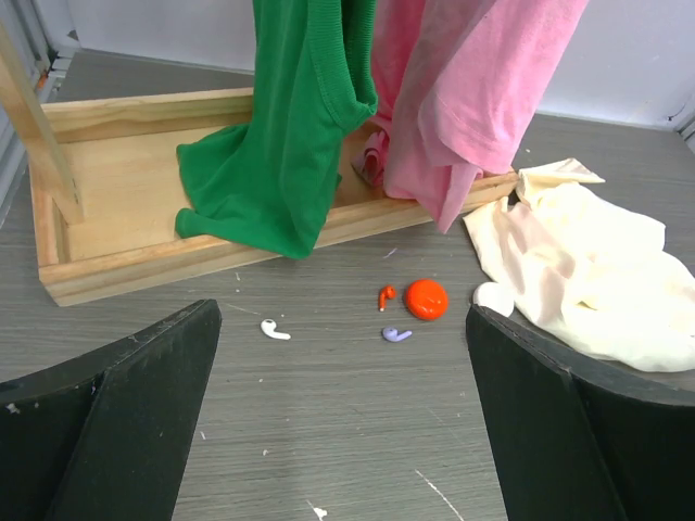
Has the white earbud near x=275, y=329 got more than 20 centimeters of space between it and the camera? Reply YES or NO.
YES
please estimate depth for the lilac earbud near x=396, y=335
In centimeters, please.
Its depth is about 46.2 centimeters.
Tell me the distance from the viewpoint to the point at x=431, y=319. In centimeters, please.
47.9 centimeters.
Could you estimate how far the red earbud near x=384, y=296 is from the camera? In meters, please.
It's 0.486 meters away.
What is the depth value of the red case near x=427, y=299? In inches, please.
Estimated at 18.8 inches.
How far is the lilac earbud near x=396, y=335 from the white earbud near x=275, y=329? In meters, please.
About 0.131 meters, straight-line.
